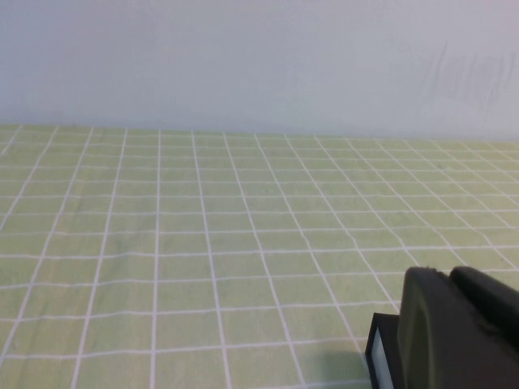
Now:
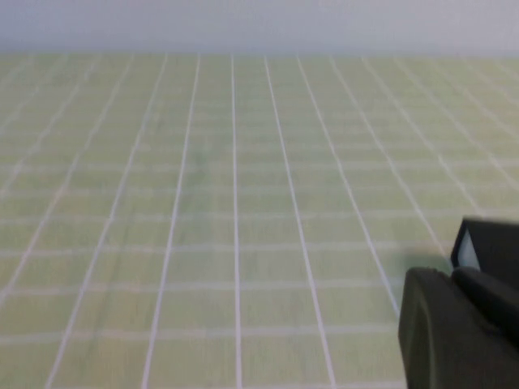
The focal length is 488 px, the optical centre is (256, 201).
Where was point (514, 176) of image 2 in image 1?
[422, 263]
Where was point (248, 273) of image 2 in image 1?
[164, 381]
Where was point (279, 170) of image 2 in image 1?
[201, 258]
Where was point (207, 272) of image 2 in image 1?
[120, 382]
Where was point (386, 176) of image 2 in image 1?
[305, 264]
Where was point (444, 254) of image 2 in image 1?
[359, 350]
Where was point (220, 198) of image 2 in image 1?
[139, 291]
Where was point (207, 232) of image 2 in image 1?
[123, 332]
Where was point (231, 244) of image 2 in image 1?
[148, 346]
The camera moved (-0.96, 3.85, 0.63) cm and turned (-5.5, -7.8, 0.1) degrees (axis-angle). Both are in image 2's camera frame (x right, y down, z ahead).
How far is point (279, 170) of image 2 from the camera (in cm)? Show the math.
Same point in image 1: (201, 258)
Lens distortion: small
With the camera's turn undone = (201, 258) rotated by (5.5, 7.8, -0.1) degrees = (268, 211)
Shift in y = 211 - 170 = 41 px
Pixels from centre = 211 - 201 = 10 px
Depth = (focal length * move down - pixels from centre * move ahead) / shift = (488 * 3.85 - 10 * 0.63) / 41 = (1878.8 - 6.3) / 41 = 1872.5 / 41 = 45.7 cm
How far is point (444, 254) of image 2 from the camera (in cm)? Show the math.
Same point in image 1: (359, 350)
Lens distortion: small
With the camera's turn undone = (359, 350) rotated by (5.5, 7.8, -0.1) degrees = (428, 305)
Shift in y = 305 - 254 = 51 px
Pixels from centre = 305 - 201 = 104 px
Depth = (focal length * move down - pixels from centre * move ahead) / shift = (488 * 3.85 - 104 * 0.63) / 51 = (1878.8 - 65.52) / 51 = 1813.28 / 51 = 35.6 cm
